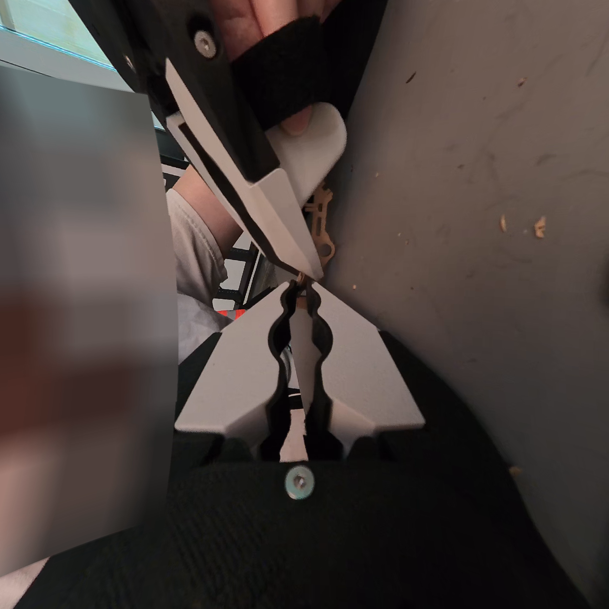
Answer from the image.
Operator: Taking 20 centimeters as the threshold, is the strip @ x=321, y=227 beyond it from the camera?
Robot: nope
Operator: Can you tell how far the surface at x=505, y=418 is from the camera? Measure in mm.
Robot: 64 millimeters
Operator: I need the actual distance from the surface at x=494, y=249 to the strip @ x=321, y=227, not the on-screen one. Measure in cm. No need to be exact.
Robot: 9 centimeters
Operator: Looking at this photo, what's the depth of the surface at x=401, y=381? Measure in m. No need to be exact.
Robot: 0.08 meters
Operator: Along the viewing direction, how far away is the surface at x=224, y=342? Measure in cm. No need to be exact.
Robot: 9 centimeters
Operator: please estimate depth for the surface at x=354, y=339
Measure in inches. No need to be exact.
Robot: 4 inches
